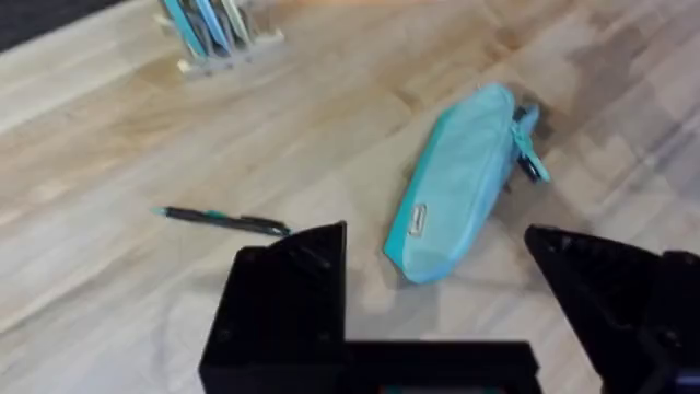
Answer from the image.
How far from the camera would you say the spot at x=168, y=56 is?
464 mm

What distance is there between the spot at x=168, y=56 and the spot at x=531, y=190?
463 mm

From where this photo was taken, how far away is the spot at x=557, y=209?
490 mm

